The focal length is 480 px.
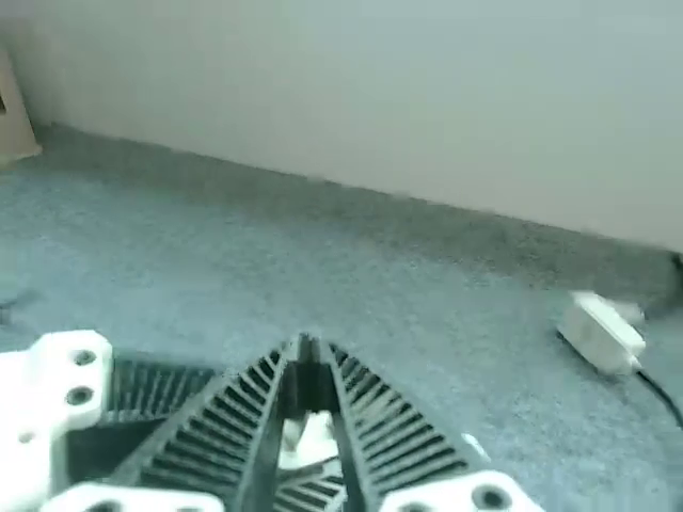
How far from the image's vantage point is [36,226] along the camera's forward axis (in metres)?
0.489

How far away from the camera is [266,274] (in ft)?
1.482

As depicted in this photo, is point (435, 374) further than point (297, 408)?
Yes

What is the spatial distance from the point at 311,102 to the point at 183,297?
294 mm

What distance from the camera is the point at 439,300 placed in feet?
1.441

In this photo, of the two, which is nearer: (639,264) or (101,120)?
(639,264)

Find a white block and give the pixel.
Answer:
(603,332)

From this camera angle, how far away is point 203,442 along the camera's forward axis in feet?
0.278

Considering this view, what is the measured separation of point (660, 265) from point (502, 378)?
26.4 centimetres

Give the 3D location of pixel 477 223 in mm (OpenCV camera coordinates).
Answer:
(138, -38, 550)

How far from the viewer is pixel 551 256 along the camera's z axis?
1.663ft

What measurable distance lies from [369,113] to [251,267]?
0.787 feet

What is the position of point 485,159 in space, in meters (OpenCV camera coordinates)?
(0.147, -0.112, 0.553)

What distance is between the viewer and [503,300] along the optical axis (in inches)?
17.51

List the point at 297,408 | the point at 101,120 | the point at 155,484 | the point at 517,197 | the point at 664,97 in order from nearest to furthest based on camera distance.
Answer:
the point at 155,484
the point at 297,408
the point at 664,97
the point at 517,197
the point at 101,120

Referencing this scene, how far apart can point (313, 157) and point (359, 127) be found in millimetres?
80

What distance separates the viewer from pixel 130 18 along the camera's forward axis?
0.607 metres

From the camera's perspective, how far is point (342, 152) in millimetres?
610
